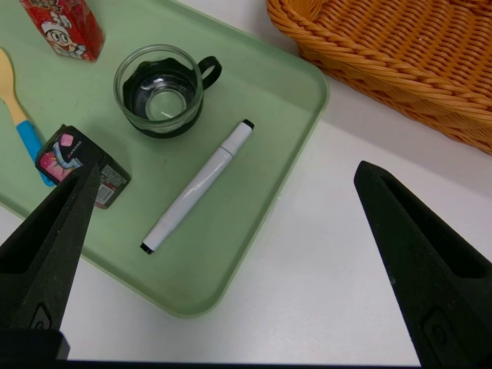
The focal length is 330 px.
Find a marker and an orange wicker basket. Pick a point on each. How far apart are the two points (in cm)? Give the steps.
Marker: pixel (205, 178), depth ≈ 30.2 cm
Orange wicker basket: pixel (423, 53), depth ≈ 32.1 cm
Gap across the image ≈ 24.6 cm
Depth gap = 32.1 - 30.2 = 1.9 cm
Distance = √(gap across the image² + depth gap²) = √(24.6² + 1.9²) = 24.7 cm
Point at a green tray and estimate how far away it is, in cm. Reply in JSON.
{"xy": [270, 88], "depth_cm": 33.3}
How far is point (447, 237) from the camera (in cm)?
8.2
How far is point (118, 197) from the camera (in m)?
0.316
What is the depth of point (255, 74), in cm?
33.7
